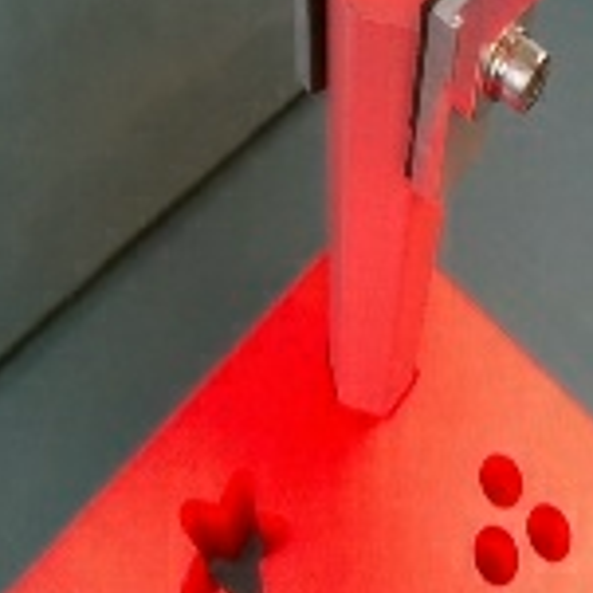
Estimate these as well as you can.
Given 0.41 m, is the spot at pixel (496, 532) nearer the camera than that? (Y/N)
Y
Given 0.4 m, is the spot at pixel (21, 528) nearer the camera than that? (Y/N)
Y
Given 0.3 m, is the spot at pixel (257, 481) nearer the camera than that? (Y/N)
Y
Given 0.1 m, is the spot at pixel (214, 178) nearer the camera than that? (Y/N)
N
Given 0.11 m, is the spot at pixel (127, 536) nearer the camera than that? (Y/N)
N
Given 0.2 m, is the spot at pixel (265, 76) nearer the camera than that? (Y/N)
N
What's the depth of the spot at pixel (410, 496) in this frame? I need it in m.
0.216 m from the camera.
